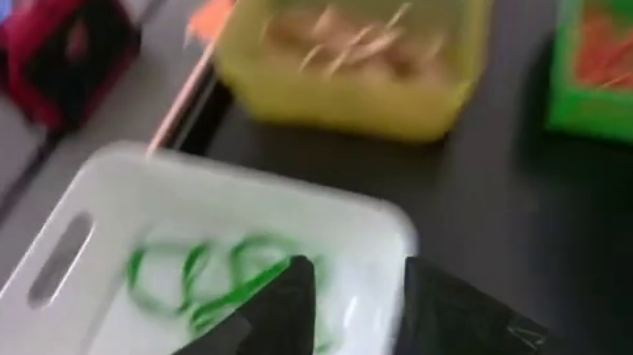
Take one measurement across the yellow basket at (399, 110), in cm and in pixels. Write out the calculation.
Real span ≈ 19.3 cm
Edges: (226, 24), (484, 57)
Span in the image = sqrt((484 - 226)^2 + (57 - 24)^2) = 260 px
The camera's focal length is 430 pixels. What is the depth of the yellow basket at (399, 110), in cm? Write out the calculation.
Depth = focal length * real span / span in the image = 430 * 19.3 / 260 = 31.9 cm
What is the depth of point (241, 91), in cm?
32.9
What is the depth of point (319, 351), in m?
0.258
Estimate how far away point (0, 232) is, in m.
1.352
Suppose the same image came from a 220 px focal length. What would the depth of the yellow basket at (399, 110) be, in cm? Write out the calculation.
Depth = focal length * real span / span in the image = 220 * 19.3 / 260 = 16.3 cm
